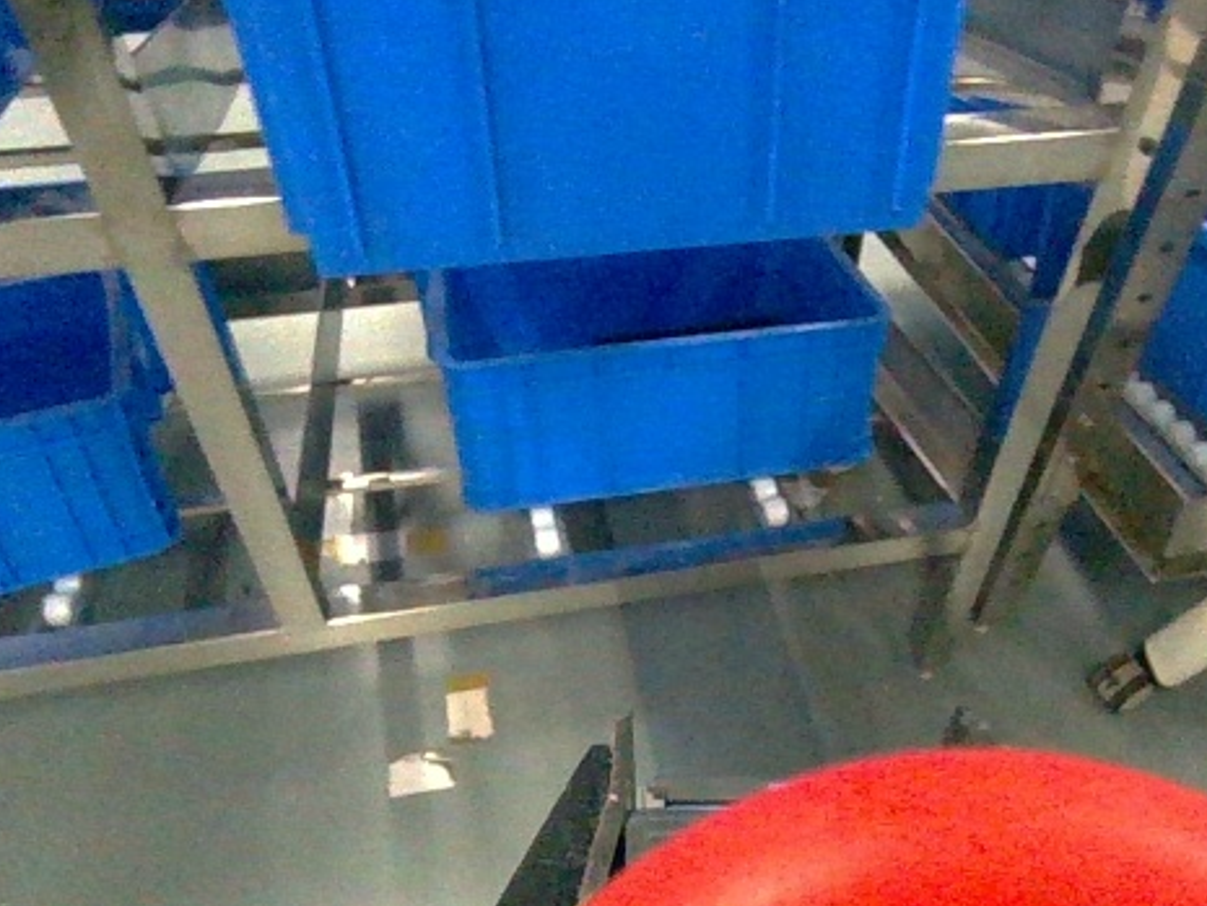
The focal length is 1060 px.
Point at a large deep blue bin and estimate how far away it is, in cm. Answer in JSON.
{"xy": [528, 81], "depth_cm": 47.5}
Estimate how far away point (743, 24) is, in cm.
47.5
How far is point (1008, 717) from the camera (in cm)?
119.9
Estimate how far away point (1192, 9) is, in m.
0.660
